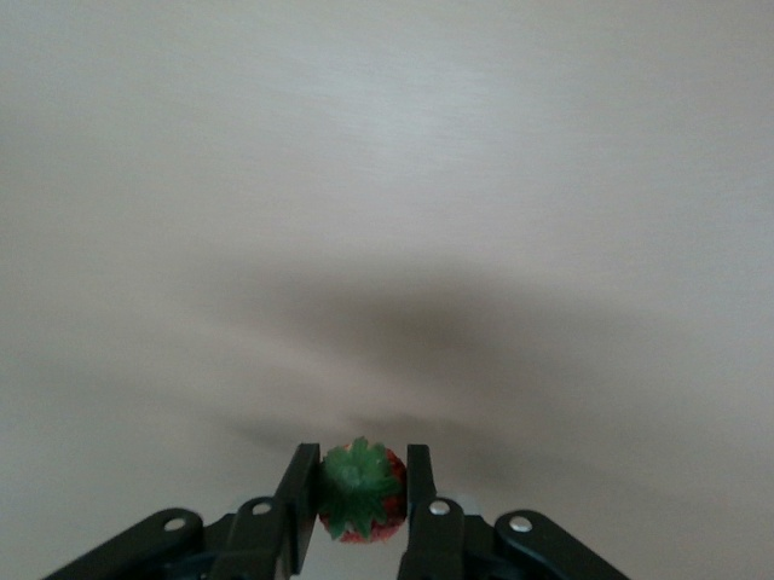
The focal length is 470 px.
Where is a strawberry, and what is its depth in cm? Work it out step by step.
Location: (360, 474)
Endpoints: (362, 438), (362, 543)
Apparent size = 543 − 438 = 105 px
Actual size ≈ 3.1 cm
Distance = focal length × actual size ÷ apparent size = 470 × 3.1 ÷ 105 = 13.9 cm
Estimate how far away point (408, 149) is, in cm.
18.8
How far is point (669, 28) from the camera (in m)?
0.174
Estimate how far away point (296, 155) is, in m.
0.192
